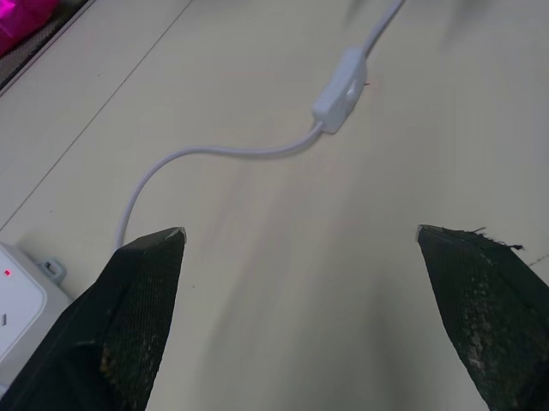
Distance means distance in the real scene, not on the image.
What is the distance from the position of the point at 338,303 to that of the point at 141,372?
12.3cm

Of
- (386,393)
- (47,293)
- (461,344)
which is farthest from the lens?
(47,293)

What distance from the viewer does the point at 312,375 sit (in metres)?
0.16

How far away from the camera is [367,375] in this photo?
0.15 meters

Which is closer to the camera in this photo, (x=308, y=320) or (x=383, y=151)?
(x=308, y=320)

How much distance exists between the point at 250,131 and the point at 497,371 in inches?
8.41

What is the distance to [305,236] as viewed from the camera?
0.20m

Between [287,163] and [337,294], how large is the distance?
0.10 meters

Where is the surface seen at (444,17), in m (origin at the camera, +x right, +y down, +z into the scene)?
(0.127, -0.142, 0.248)

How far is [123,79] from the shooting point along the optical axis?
34.2 centimetres

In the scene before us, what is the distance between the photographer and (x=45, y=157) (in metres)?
0.32

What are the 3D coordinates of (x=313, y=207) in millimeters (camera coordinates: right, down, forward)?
(24, 0, 207)

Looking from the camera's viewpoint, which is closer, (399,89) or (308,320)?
(308,320)

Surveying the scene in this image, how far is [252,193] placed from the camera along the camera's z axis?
22.4 cm

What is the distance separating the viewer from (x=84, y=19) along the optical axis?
44.3 cm

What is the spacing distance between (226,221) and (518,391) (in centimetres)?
17.7

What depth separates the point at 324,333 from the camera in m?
0.17

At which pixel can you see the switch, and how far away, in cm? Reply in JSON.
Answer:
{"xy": [340, 89], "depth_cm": 21.3}
